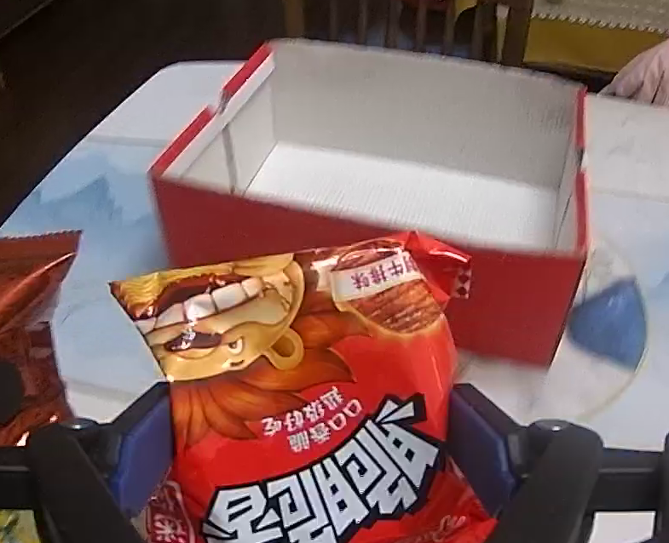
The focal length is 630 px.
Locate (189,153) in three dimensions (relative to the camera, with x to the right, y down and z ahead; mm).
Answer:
(-105, -86, 449)

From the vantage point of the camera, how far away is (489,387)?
0.402 meters

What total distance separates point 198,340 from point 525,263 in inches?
9.62

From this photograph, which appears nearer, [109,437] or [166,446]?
[109,437]

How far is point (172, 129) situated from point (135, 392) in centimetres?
32.6

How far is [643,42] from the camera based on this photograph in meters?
1.858

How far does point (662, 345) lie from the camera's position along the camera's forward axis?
42.1 cm

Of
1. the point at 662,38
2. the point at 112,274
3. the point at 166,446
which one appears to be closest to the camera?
the point at 166,446

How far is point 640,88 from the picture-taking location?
84.1 cm

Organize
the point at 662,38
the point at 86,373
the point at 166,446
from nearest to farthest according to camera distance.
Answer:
the point at 166,446, the point at 86,373, the point at 662,38

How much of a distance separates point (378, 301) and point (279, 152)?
47.1 centimetres

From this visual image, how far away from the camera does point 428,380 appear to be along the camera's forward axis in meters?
0.139

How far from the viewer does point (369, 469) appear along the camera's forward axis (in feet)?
0.445

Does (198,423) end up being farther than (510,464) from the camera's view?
Yes

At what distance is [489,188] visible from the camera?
1.804ft

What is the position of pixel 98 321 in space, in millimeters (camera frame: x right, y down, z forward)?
(-175, 38, 449)

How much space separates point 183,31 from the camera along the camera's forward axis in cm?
261.8

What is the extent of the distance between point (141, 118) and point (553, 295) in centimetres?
48.3

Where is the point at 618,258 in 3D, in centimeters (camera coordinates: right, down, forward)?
(23.3, -1.0, 48.6)

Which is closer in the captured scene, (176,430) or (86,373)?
(176,430)

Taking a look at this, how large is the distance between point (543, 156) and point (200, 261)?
0.993ft

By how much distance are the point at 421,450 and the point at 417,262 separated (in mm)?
44

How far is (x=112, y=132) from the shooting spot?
2.079ft
